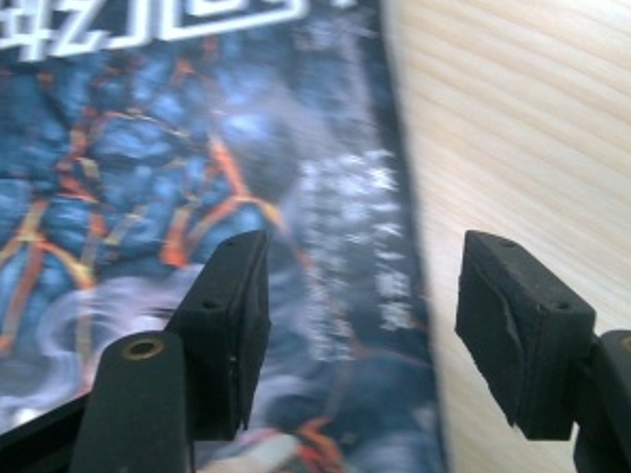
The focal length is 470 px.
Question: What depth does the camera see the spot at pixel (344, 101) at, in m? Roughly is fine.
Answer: 0.17 m.

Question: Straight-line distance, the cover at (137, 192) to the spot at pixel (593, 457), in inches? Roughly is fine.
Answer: 6 in.

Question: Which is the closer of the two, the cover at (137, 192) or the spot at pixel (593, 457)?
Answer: The spot at pixel (593, 457).

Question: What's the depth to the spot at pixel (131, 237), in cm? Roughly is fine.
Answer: 16 cm.

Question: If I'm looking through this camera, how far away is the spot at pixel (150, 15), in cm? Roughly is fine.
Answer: 19 cm.

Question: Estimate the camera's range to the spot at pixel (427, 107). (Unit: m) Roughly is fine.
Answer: 0.17 m.

